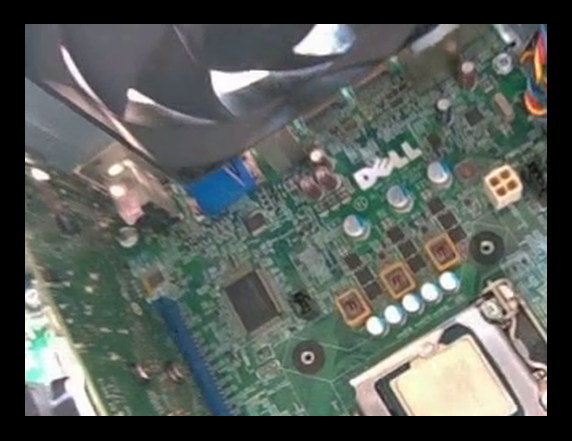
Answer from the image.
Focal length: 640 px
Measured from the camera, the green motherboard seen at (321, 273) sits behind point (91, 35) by 9.6 centimetres.
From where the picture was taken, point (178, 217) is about 26.2 centimetres away.
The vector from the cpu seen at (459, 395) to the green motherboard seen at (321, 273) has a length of 6.8 centimetres.
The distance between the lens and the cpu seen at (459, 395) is 20.9 centimetres.
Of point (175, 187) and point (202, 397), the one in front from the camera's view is point (202, 397).
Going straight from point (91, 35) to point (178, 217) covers 12.3 centimetres.
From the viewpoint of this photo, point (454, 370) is 21.2 centimetres away.
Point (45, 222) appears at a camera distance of 20.8 centimetres.
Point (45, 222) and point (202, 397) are 8.0 centimetres apart.
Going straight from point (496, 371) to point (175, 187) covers 14.5 centimetres.
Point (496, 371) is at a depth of 20.9 centimetres.
